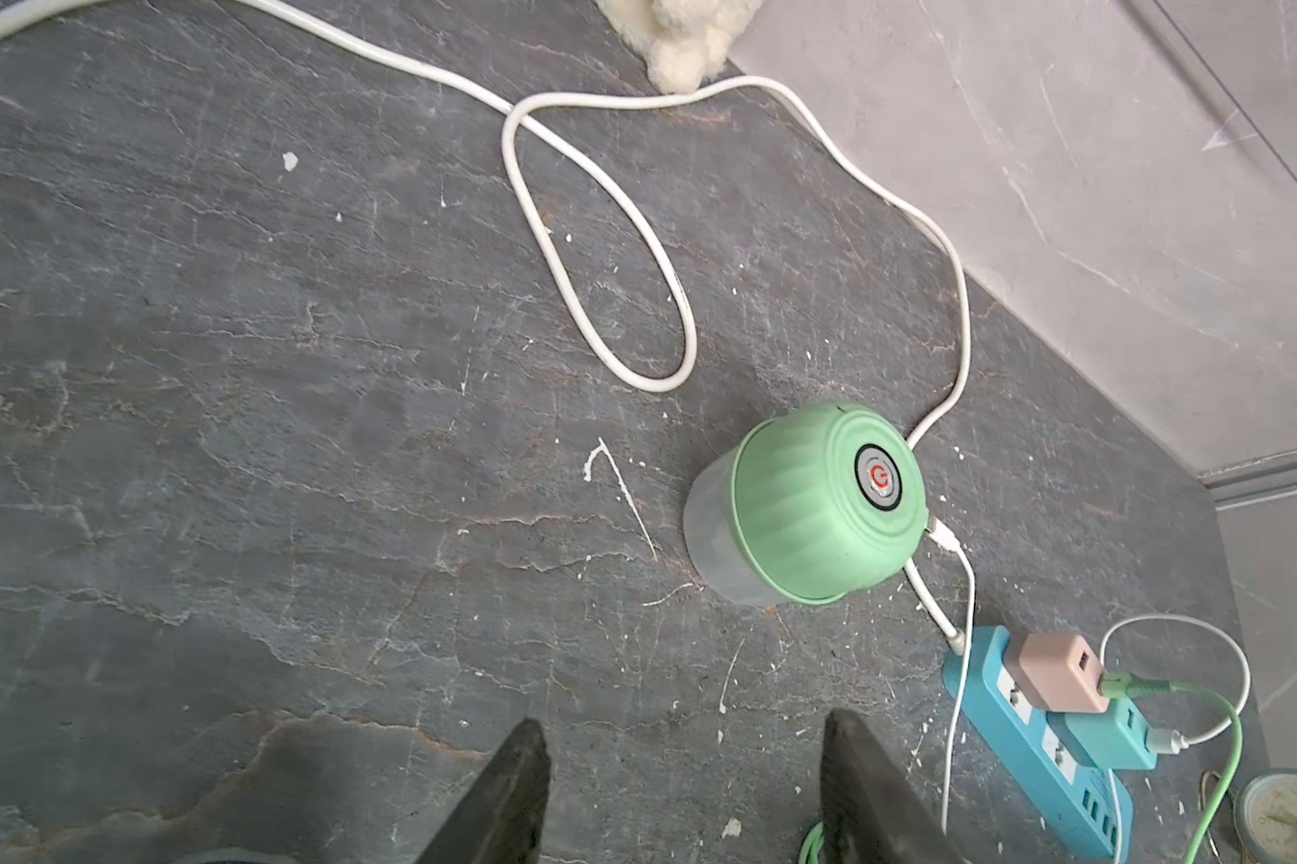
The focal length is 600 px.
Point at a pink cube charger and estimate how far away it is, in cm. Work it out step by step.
Location: (1052, 663)
Edges: (1056, 633), (1056, 711)
Span in pixels = 711 - 633 = 78 px
Actual span ≈ 4.9 cm
Depth = focal length · actual span / span in pixels = 600 · 4.9 / 78 = 37.7 cm
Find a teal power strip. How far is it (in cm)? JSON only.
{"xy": [1064, 785], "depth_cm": 38.8}
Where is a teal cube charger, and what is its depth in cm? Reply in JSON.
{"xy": [1105, 737], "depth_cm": 37.3}
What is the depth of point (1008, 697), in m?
0.388
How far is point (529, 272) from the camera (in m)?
0.345
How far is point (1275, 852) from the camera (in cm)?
47.6
